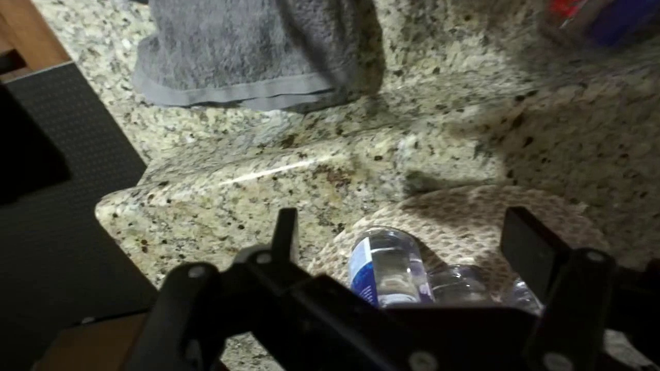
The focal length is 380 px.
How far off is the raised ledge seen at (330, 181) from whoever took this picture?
35.0 cm.
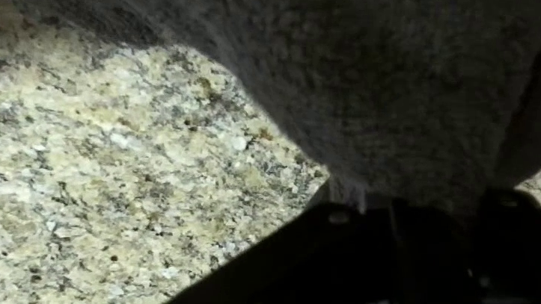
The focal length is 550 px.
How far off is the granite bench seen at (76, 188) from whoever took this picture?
38.0 cm.
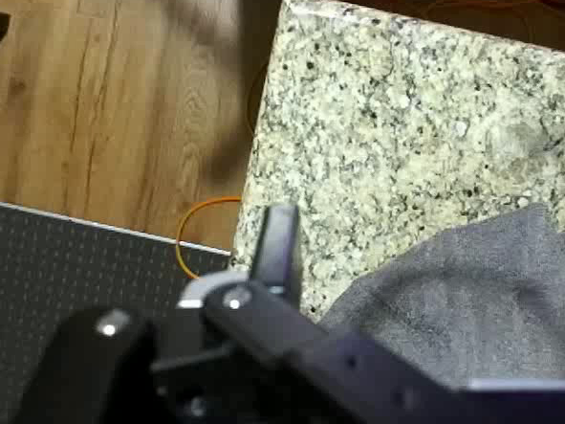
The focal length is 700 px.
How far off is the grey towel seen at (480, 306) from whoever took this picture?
59.6 cm.
